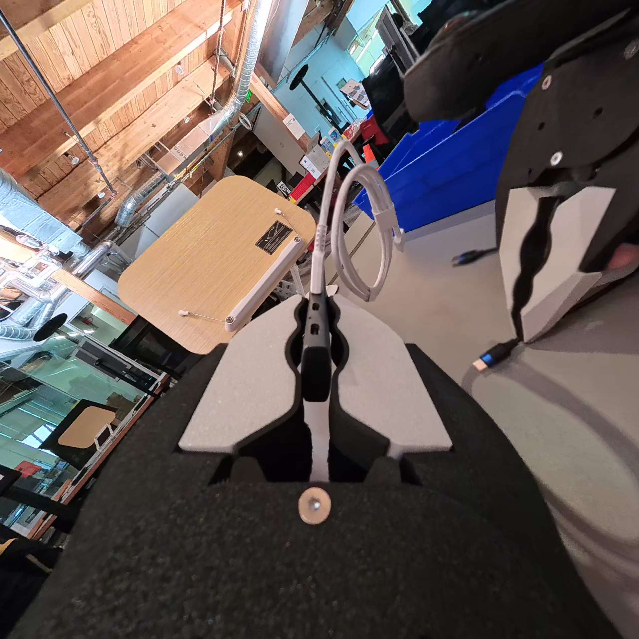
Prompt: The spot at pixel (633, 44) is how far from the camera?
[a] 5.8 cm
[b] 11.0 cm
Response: b

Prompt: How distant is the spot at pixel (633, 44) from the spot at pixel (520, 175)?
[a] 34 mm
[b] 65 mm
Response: b

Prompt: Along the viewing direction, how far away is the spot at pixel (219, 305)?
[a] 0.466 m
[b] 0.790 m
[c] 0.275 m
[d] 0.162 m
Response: a

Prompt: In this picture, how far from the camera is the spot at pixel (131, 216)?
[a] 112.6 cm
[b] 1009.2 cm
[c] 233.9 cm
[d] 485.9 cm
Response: d

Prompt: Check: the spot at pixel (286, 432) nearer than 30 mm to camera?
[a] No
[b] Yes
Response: a

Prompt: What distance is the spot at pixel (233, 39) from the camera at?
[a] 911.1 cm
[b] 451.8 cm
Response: b

